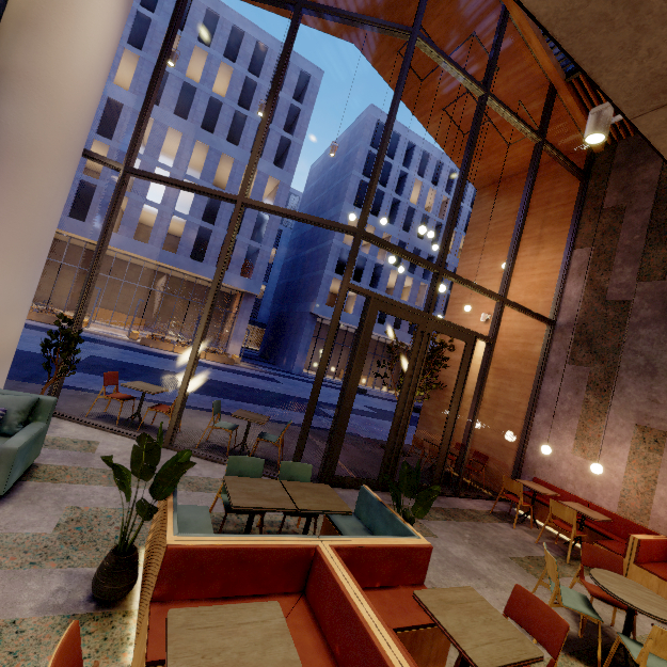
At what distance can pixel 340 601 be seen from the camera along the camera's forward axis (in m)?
2.32

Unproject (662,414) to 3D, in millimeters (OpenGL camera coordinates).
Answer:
(6263, -1541, -6480)

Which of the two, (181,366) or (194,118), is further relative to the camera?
(194,118)

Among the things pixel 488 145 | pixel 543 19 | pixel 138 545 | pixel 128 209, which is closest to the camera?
pixel 543 19

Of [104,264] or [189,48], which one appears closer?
[189,48]

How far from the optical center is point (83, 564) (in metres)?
3.00

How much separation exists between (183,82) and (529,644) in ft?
113

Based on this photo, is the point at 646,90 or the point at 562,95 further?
the point at 562,95

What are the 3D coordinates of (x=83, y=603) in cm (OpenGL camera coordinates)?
(-191, -206, -263)

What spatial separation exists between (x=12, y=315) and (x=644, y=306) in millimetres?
11280

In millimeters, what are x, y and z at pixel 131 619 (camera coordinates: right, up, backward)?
(-1526, -2164, -2605)

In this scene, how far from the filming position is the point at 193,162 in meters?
30.7

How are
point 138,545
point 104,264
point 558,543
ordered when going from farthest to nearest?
point 104,264
point 558,543
point 138,545

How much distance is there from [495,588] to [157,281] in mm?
35407

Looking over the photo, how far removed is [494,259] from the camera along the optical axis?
11016 mm

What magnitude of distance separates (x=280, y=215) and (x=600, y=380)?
303 inches

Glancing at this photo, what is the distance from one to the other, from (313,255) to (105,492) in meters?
33.4

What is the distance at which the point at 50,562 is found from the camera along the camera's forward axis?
292cm

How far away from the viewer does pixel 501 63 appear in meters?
8.58

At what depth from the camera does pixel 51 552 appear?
9.96 ft

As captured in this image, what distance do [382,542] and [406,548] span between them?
0.24 metres

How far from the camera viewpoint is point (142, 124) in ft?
20.9

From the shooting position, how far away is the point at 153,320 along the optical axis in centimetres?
3308
